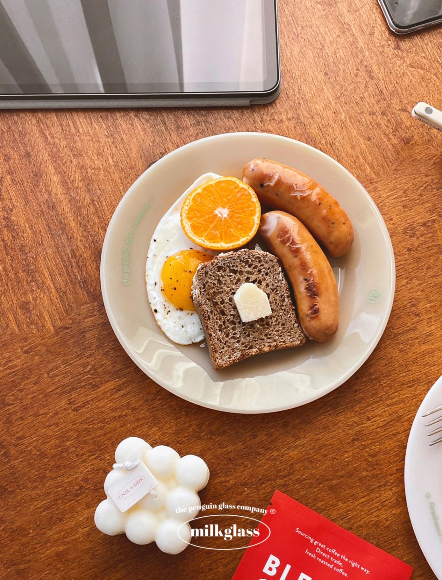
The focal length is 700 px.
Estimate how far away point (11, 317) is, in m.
0.570
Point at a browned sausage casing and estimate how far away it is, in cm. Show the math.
Position in the image: (304, 273)
Endpoints: (276, 211), (332, 335)
Size in pixels = √((332 − 276)² + (335 − 211)²) = 136 px
Actual size ≈ 10.7 cm
Distance from the camera = focal length × actual size ÷ size in pixels = 700 × 10.7 ÷ 136 = 55.1 cm
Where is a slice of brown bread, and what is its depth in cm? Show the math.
Position in the image: (226, 313)
Endpoints: (223, 254), (261, 351)
Size in pixels = √((261 − 223)² + (351 − 254)²) = 104 px
Actual size ≈ 8.3 cm
Distance from the camera = focal length × actual size ÷ size in pixels = 700 × 8.3 ÷ 104 = 55.9 cm
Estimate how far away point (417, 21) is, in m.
0.611
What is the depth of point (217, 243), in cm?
55.9
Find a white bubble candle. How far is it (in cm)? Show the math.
Position in the image: (155, 493)
Endpoints: (133, 541), (171, 447)
Size in pixels = √((171 − 133)² + (541 − 447)²) = 101 px
Actual size ≈ 7.4 cm
Distance from the camera = focal length × actual size ÷ size in pixels = 700 × 7.4 ÷ 101 = 51.3 cm
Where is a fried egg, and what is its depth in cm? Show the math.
Position in the image: (175, 274)
Endpoints: (173, 341), (198, 177)
Size in pixels = √((198 − 173)² + (341 − 177)²) = 166 px
Actual size ≈ 13.4 cm
Distance from the camera = focal length × actual size ÷ size in pixels = 700 × 13.4 ÷ 166 = 56.5 cm
